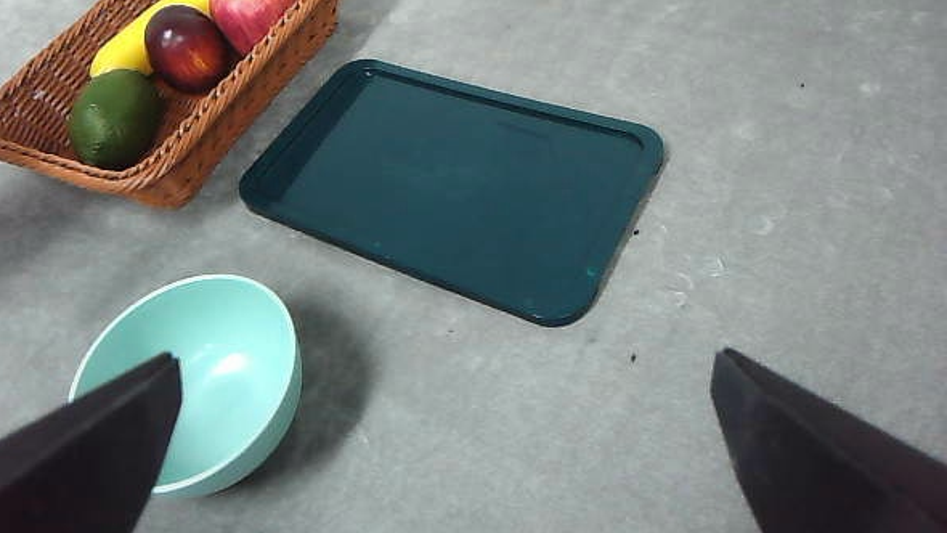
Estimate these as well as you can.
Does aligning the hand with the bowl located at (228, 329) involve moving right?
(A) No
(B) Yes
(A) No
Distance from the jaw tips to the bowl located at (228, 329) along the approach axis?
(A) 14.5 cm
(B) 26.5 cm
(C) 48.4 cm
(B) 26.5 cm
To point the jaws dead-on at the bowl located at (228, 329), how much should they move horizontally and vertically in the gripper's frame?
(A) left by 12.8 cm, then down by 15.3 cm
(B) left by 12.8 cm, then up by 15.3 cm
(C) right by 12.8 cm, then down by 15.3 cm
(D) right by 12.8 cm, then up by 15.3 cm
(A) left by 12.8 cm, then down by 15.3 cm
